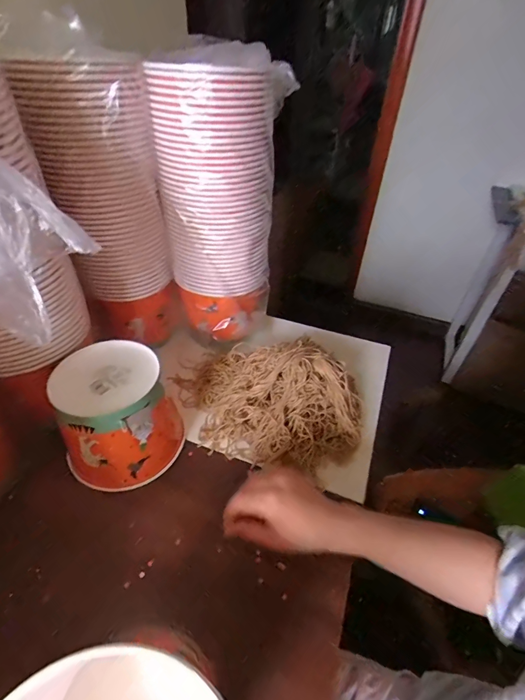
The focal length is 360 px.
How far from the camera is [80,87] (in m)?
0.40

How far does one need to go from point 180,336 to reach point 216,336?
0.281ft

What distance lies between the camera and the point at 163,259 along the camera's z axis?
575mm

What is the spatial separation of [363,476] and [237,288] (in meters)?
0.34

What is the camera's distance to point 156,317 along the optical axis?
633mm

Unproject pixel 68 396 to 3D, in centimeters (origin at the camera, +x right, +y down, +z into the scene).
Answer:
(-23.0, 5.6, 42.4)

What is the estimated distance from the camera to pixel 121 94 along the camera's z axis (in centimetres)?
40.6

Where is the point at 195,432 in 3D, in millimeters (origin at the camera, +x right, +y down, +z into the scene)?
(-103, 126, 546)

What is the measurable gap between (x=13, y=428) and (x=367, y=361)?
59.7cm

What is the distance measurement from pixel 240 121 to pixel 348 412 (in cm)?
40.5

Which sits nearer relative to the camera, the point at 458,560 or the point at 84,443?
the point at 458,560

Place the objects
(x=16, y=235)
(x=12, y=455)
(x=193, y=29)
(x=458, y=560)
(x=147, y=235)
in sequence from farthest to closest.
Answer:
(x=193, y=29)
(x=147, y=235)
(x=12, y=455)
(x=458, y=560)
(x=16, y=235)

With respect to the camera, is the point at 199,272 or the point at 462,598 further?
the point at 199,272

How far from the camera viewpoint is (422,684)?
46.0 cm

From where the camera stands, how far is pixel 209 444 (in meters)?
0.53

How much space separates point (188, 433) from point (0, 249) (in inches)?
13.61

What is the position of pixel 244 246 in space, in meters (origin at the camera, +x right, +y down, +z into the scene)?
(-0.028, -0.156, 0.541)

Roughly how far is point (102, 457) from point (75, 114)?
40.2cm

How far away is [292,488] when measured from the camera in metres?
0.35

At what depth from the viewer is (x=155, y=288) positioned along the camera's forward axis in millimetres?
593

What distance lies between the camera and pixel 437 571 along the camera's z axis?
35.2 centimetres

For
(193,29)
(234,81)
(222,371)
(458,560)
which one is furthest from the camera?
(193,29)

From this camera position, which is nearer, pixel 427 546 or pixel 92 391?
pixel 427 546
